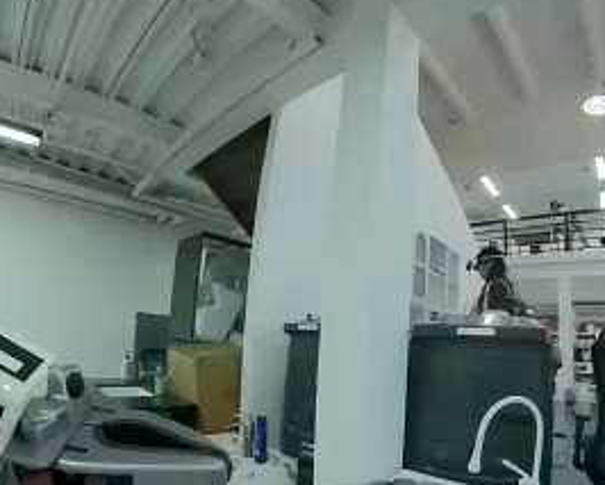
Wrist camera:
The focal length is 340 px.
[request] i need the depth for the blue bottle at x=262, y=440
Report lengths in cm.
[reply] That's 111.1 centimetres.
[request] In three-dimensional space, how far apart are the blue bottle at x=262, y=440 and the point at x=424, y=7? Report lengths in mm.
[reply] It comes to 1840 millimetres.
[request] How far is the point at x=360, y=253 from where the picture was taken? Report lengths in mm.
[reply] The point at x=360, y=253 sits about 1054 millimetres away.
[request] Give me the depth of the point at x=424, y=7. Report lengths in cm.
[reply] I'd estimate 131.6 centimetres.
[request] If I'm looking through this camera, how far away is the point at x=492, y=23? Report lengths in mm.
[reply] 4237 millimetres from the camera.
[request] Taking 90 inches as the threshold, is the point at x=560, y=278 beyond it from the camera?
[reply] yes
